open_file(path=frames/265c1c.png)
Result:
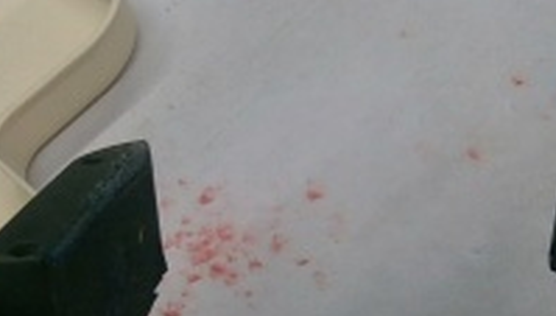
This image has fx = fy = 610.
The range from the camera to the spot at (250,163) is 18.4 cm.
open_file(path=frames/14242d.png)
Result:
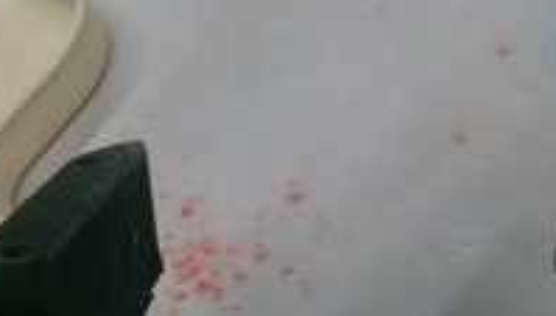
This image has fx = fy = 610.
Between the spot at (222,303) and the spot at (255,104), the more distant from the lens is the spot at (255,104).
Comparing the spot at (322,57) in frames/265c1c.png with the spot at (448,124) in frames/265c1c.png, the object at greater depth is the spot at (322,57) in frames/265c1c.png.
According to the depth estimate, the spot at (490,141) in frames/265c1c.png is 16.6 cm from the camera.
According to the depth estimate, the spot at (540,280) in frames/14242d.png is 12.8 cm from the camera.
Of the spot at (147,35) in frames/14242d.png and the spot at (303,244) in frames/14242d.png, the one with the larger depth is the spot at (147,35) in frames/14242d.png.
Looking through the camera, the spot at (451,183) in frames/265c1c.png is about 16.2 cm away.
